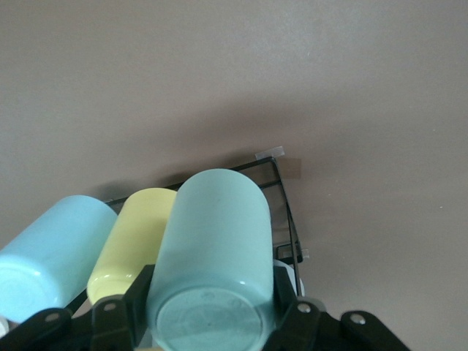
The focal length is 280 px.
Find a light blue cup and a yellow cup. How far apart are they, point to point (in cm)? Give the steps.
Light blue cup: pixel (47, 262), depth ~ 19.0 cm
Yellow cup: pixel (132, 245), depth ~ 19.1 cm
Offset across the image ~ 5.9 cm
Depth offset = 19.1 - 19.0 = 0.1 cm
Straight-line distance = sqrt(offset across the image**2 + depth offset**2) = sqrt(5.9**2 + 0.1**2) = 5.9 cm
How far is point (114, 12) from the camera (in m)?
0.273
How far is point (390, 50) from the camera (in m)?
0.262
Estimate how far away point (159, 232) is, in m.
0.204
